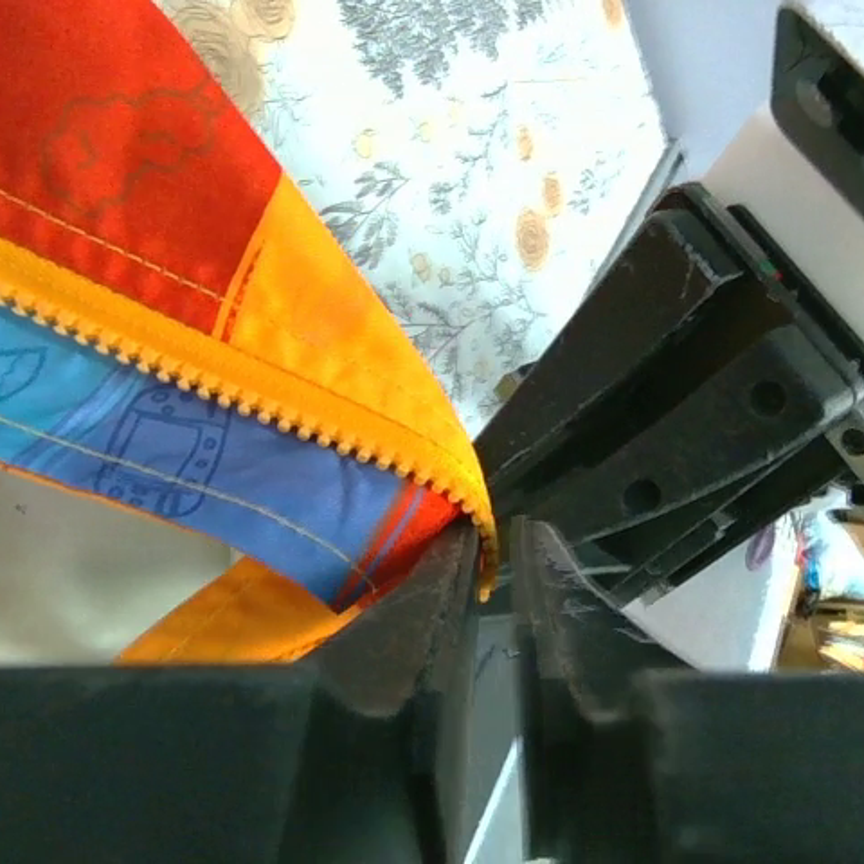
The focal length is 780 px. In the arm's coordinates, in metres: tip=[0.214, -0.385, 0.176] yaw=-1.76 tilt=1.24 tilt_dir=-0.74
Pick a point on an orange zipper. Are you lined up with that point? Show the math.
Orange zipper: pixel (459, 494)
Going straight down, the gripper lands at: (70, 517)
Gap right in the picture ~ -0.018 m (measured in the arm's xy plane; from this camera angle, the point appears right of the landing spot)
Gap up in the picture ~ 0.009 m
Picture right, in the arm's axes = (cos(yaw), sin(yaw)) = (cos(-1.76), sin(-1.76)) = (-0.188, -0.982)
Picture up, in the arm's axes = (-sin(yaw), cos(yaw)) = (0.982, -0.188)
Move = gap right * picture right + gap up * picture up = -0.018 * (-0.188, -0.982) + 0.009 * (0.982, -0.188) = (0.012, 0.016) m
New position = tip + move = (0.214, -0.385) + (0.012, 0.016) = (0.226, -0.369) m
Distance to move = sqrt(0.012**2 + 0.016**2) = 0.02000 m
Lined up (within 0.02 m)? 0.02000 >= 0.02, so no
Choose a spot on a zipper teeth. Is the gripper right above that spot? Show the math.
Zipper teeth: pixel (188, 382)
Going straight down, the gripper lands at: (70, 517)
Gap right in the picture ~ -0.048 m (measured in the arm's xy plane; from this camera angle, the point appears right of the landing spot)
Gap up in the picture ~ 0.026 m
Picture right, in the arm's axes = (cos(yaw), sin(yaw)) = (cos(-1.76), sin(-1.76)) = (-0.188, -0.982)
Picture up, in the arm's axes = (-sin(yaw), cos(yaw)) = (0.982, -0.188)
Move = gap right * picture right + gap up * picture up = -0.048 * (-0.188, -0.982) + 0.026 * (0.982, -0.188) = (0.035, 0.042) m
New position = tip + move = (0.214, -0.385) + (0.035, 0.042) = (0.249, -0.343) m
Distance to move = sqrt(0.035**2 + 0.042**2) = 0.055 m
Lined up (within 0.02 m)? 0.055 >= 0.02, so no
